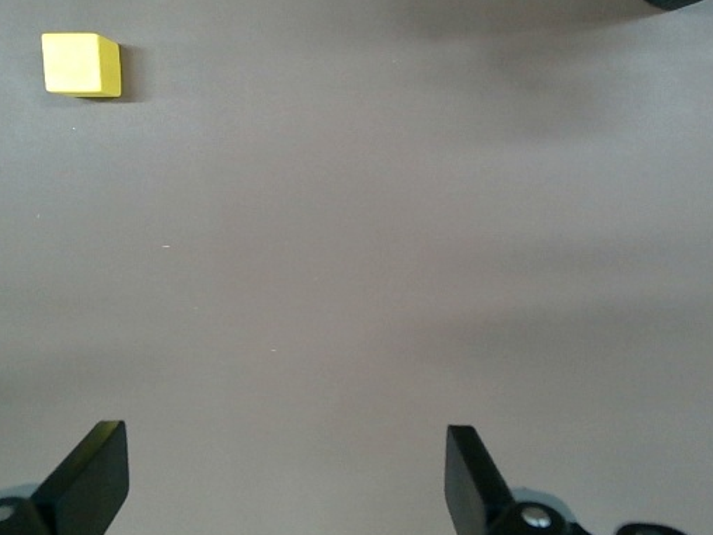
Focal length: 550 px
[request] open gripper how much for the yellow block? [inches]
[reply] approx. 2.6 inches
